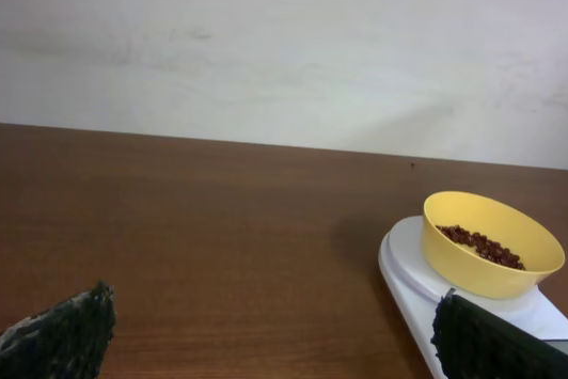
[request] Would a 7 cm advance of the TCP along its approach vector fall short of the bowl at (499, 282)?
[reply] yes
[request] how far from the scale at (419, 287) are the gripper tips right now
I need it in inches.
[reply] That's about 10.2 in.
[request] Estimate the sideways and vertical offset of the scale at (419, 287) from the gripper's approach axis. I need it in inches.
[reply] Move 5.0 in right and 5.8 in down.
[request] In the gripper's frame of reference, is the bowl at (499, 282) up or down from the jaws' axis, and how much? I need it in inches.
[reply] Move 4.7 in down.
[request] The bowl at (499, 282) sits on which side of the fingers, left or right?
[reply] Confirmed: right.
